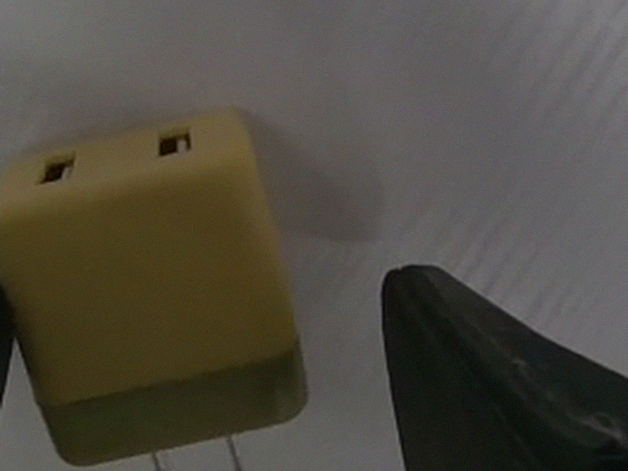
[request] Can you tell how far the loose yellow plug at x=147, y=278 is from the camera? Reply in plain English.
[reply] From the viewpoint of this photo, the loose yellow plug at x=147, y=278 is 5.0 in away.
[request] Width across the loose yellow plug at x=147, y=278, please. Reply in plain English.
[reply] Side to side, the width of the loose yellow plug at x=147, y=278 is about 1.5 in.
